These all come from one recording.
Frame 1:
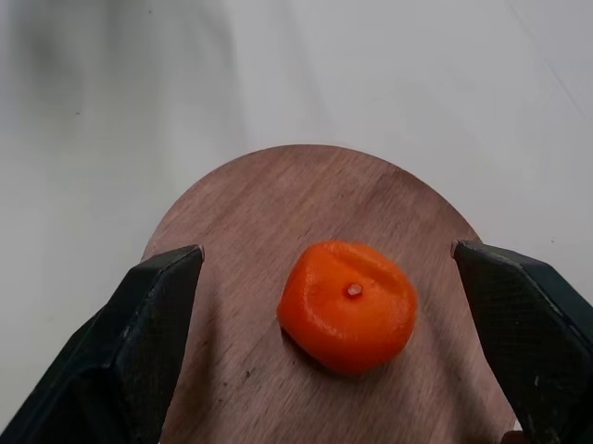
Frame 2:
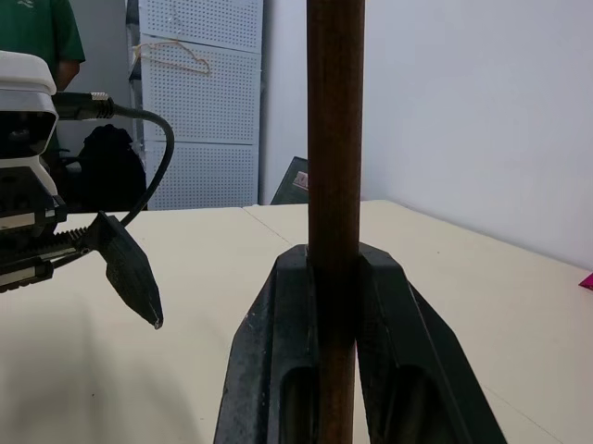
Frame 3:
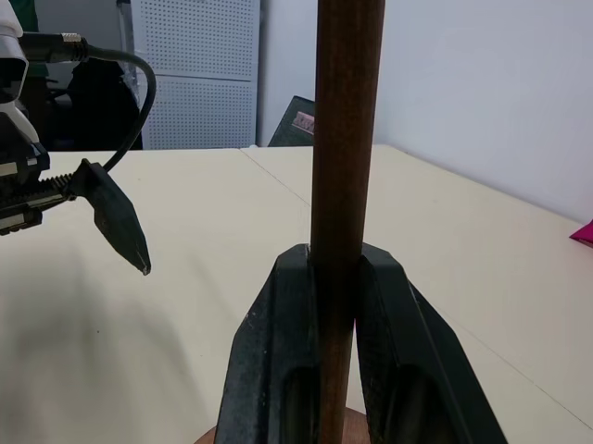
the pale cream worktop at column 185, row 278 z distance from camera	31.0 cm
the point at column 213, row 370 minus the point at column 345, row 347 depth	13.8 cm
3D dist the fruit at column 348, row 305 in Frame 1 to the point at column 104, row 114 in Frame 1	14.0 cm
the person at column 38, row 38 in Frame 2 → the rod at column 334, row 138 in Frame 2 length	139.2 cm
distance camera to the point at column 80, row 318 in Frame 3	25.6 cm
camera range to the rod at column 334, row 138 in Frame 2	7.5 cm
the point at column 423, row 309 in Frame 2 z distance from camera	6.8 cm
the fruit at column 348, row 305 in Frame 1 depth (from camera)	10.2 cm
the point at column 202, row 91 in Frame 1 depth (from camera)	18.3 cm
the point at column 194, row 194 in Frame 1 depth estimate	14.4 cm
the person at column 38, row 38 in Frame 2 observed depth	109.5 cm
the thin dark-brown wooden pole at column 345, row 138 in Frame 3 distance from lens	7.2 cm
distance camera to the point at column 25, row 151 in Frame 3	17.6 cm
